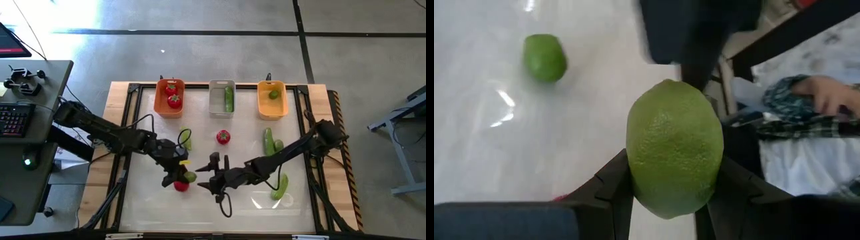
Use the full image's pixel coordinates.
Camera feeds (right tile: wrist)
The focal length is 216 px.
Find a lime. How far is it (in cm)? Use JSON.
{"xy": [675, 148], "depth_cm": 7.6}
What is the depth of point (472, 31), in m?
0.215
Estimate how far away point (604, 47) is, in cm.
31.3
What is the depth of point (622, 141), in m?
0.284
